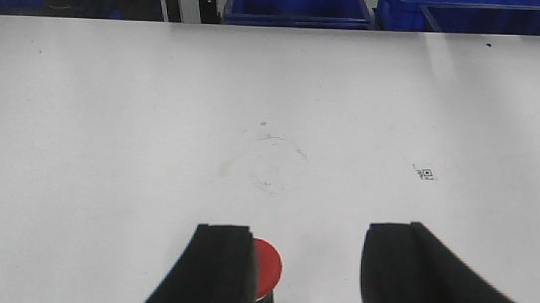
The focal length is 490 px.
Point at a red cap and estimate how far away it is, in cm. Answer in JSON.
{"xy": [269, 260], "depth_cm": 28.3}
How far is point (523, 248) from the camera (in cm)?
39.5
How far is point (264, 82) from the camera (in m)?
0.53
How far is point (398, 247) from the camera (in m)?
0.10
